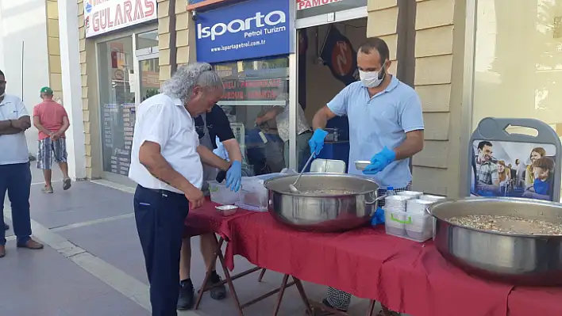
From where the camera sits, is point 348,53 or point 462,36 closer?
point 462,36

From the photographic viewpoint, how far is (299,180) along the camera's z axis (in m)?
2.51

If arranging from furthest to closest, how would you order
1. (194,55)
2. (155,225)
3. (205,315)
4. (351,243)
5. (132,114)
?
(132,114) → (194,55) → (205,315) → (155,225) → (351,243)

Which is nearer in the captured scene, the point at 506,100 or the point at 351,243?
the point at 351,243

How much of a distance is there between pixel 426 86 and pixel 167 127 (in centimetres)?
228

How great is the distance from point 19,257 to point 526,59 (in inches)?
186

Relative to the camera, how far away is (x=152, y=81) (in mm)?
7449

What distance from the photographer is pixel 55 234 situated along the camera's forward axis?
5.10 meters

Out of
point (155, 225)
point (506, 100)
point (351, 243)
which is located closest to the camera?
point (351, 243)

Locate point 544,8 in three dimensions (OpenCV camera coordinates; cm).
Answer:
(219, -124, 391)

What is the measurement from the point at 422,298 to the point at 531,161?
140 cm

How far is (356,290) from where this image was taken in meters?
1.95

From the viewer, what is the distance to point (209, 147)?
125 inches

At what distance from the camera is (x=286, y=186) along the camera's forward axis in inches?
97.3

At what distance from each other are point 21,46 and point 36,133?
7.69 ft

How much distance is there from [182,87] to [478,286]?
162 centimetres

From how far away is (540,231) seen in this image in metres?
1.61

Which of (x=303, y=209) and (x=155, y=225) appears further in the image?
(x=155, y=225)

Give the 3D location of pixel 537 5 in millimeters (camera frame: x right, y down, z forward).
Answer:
(2100, -1253, 3854)

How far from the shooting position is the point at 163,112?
2279 mm

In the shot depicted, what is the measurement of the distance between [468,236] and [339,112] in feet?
5.20

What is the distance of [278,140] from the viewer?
5.48 metres

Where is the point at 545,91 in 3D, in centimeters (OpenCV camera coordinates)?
(223, -56, 396)
